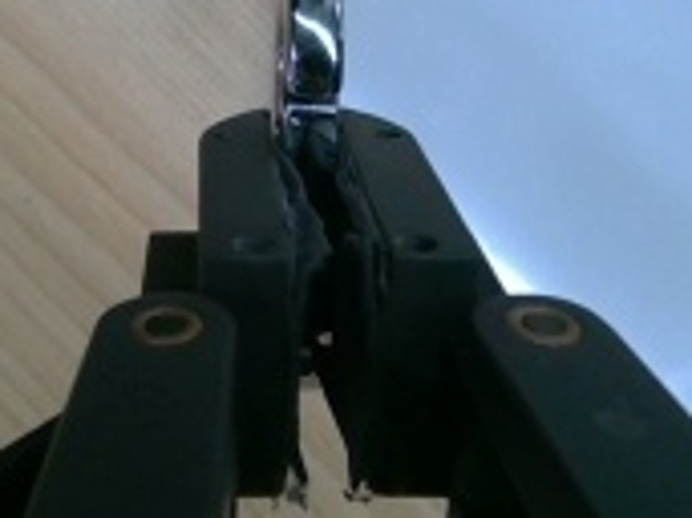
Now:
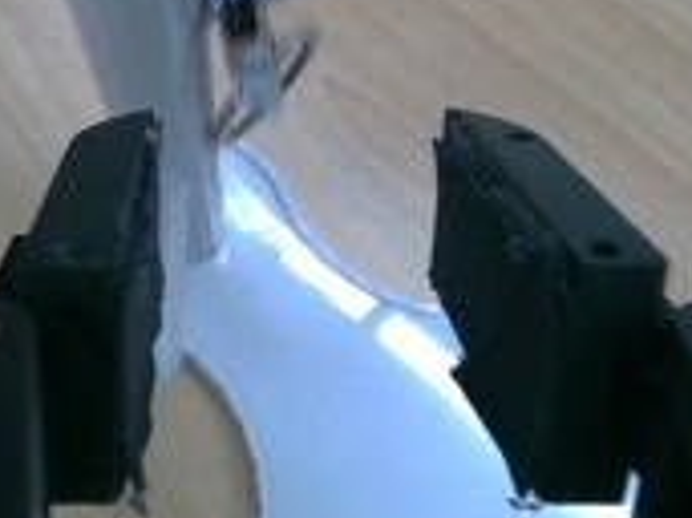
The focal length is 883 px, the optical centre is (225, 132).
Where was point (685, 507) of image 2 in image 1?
on the gripper
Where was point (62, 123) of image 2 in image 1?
out of view
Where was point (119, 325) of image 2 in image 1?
on the gripper
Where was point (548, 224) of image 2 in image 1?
on the gripper
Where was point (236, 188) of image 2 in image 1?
out of view
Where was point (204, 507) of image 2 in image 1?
[232, 13]
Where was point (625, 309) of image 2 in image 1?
on the gripper
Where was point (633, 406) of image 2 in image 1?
on the gripper
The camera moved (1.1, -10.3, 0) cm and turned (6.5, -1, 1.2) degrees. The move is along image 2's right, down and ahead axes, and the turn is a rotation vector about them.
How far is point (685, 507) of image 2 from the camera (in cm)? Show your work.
Same point in image 1: it moves with the camera, so can't triangulate
Depth by eye: about 6.7 cm
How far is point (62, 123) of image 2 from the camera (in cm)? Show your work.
Same point in image 1: out of view, so can't triangulate
Depth by eye: about 27.1 cm
